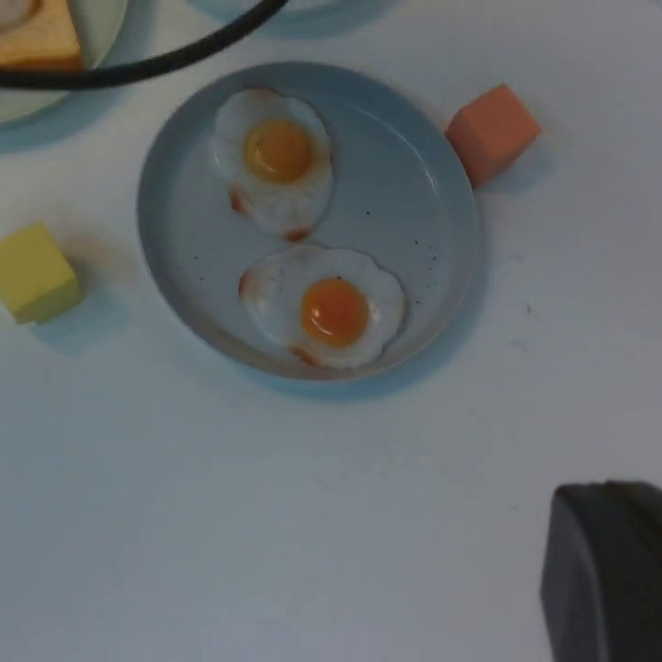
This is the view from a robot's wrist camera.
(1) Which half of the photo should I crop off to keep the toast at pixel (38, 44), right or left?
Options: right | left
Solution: right
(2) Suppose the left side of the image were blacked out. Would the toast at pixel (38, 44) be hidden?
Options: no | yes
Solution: yes
